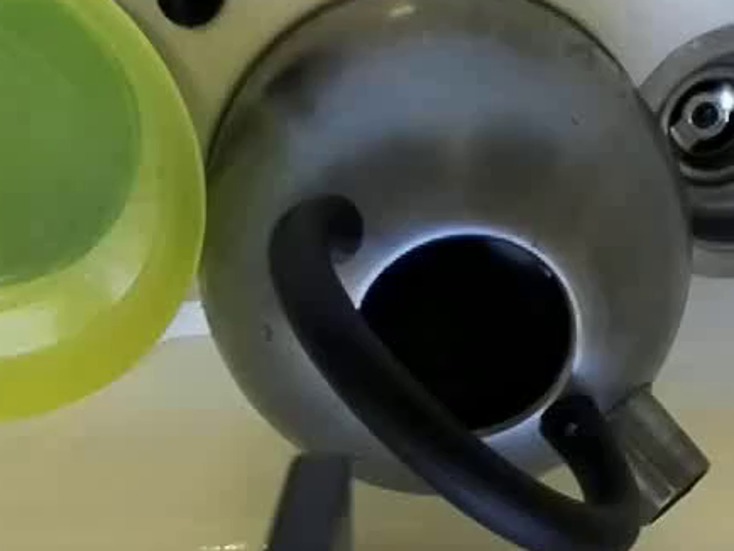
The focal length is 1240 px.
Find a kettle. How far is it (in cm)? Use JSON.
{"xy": [447, 247], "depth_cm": 40.2}
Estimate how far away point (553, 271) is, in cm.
40.8
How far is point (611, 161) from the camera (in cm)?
42.2
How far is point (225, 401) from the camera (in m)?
0.556
